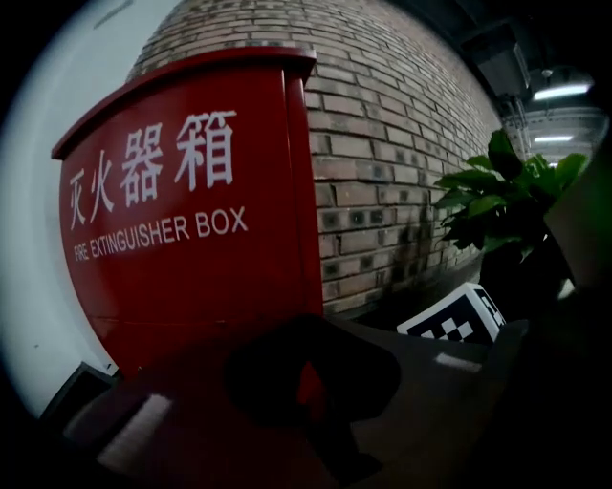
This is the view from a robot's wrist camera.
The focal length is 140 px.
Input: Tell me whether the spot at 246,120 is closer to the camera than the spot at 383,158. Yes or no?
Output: Yes
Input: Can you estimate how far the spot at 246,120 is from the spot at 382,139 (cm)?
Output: 39.1
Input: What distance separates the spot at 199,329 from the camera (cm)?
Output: 10.3
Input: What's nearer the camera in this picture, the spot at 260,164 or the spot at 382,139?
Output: spot at 260,164
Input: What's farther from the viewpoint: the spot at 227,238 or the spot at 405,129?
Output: spot at 405,129
